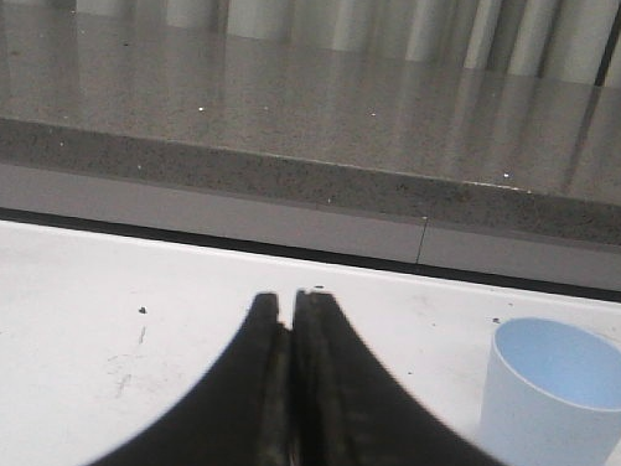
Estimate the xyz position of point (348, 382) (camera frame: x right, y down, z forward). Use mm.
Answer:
(5, 21, 86)

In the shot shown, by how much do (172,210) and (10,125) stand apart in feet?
0.51

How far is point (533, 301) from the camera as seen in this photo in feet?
1.80

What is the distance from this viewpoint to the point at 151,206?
0.55 metres

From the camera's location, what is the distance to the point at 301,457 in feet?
0.31

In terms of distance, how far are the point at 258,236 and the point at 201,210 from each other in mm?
57

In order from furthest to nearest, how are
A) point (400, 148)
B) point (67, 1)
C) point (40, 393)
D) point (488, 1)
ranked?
point (67, 1)
point (488, 1)
point (400, 148)
point (40, 393)

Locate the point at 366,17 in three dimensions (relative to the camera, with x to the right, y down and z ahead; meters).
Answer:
(0.103, -0.396, 1.103)

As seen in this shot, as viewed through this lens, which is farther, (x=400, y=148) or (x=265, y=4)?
(x=265, y=4)

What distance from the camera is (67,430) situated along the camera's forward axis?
1.125 ft

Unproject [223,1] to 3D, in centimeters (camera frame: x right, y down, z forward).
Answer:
(-16.5, -44.0, 113.3)

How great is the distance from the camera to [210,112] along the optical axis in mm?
618

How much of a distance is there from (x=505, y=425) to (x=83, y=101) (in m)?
0.48

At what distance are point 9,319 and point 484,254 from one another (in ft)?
1.29

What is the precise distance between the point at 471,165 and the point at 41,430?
41.2cm

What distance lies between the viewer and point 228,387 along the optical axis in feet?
0.28

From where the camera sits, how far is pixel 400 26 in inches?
43.64

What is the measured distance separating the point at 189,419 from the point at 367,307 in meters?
0.43

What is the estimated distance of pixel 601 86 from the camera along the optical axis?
1.10 metres

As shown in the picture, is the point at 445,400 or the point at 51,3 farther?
the point at 51,3

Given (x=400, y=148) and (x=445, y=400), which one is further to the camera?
(x=400, y=148)

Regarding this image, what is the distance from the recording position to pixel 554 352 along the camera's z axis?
359mm

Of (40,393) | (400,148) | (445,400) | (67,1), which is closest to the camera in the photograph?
(40,393)
